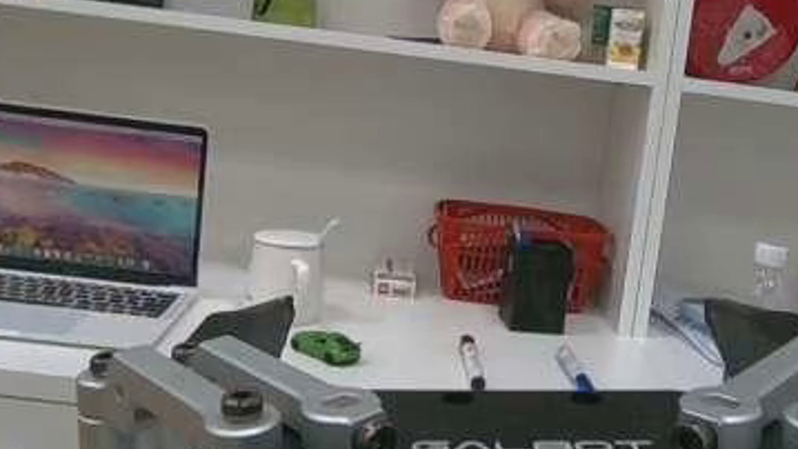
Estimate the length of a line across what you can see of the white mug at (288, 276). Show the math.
True span ≈ 8.4 cm
Endpoints: (249, 275), (320, 277)
Span in the image = √((320 - 249)² + (277 - 275)²) = 71 px
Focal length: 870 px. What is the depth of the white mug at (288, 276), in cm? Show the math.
Distance = focal length × true span / span in the image = 870 × 8.4 / 71 = 102.9 cm
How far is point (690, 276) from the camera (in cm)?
136.8
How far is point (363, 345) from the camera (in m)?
0.958
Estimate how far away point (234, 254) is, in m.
1.283
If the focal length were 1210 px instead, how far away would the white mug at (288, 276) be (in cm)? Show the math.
Distance = focal length × true span / span in the image = 1210 × 8.4 / 71 = 143.2 cm
